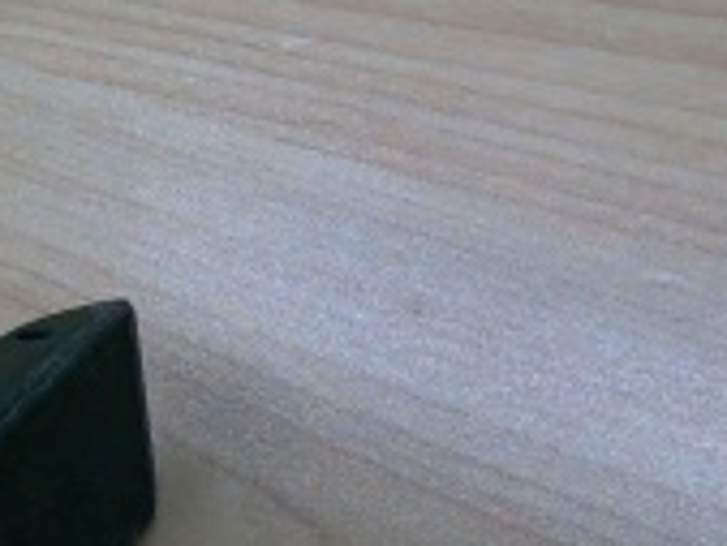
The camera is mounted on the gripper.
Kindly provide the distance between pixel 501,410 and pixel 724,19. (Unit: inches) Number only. 3
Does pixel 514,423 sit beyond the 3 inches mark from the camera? Yes.
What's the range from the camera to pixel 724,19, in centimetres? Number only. 13
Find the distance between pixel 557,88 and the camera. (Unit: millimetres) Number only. 124
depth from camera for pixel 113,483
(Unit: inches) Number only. 3
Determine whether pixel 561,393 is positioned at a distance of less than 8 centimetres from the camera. No.
